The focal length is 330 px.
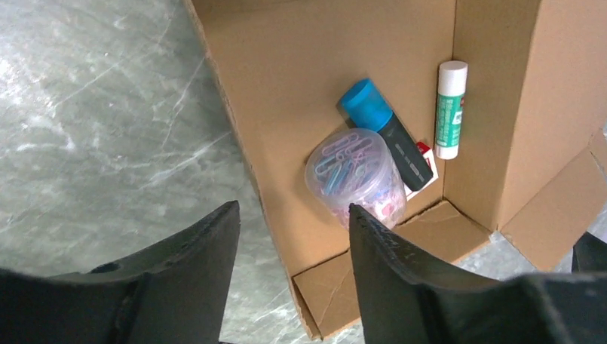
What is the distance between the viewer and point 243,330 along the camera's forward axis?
0.309m

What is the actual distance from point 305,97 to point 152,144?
0.099 meters

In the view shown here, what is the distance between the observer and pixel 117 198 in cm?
19.7

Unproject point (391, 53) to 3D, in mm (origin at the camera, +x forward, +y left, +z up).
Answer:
(227, -62, 83)

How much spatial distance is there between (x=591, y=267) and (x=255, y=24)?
0.470 meters

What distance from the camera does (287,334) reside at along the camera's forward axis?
1.128 feet

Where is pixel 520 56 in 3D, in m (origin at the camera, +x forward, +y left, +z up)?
(0.208, -0.141, 0.075)

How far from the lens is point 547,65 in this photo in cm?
22.0

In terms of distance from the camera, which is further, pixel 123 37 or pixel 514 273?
pixel 514 273

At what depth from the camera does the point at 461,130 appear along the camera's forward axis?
27.6 centimetres

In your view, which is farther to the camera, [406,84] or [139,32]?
[406,84]

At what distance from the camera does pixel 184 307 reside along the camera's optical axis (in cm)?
8.2

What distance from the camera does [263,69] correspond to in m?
0.194

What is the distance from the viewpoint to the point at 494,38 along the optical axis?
216 mm

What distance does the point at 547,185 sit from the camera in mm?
329

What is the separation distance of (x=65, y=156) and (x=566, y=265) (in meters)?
0.752

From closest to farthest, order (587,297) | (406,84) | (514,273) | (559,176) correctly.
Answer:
1. (587,297)
2. (406,84)
3. (559,176)
4. (514,273)

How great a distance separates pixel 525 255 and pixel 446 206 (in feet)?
0.262

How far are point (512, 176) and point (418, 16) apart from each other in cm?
15.2

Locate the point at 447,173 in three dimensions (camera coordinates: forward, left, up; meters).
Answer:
(0.314, -0.140, -0.002)

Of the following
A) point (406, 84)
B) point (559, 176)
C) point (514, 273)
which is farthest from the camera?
point (514, 273)

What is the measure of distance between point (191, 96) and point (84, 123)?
0.183ft
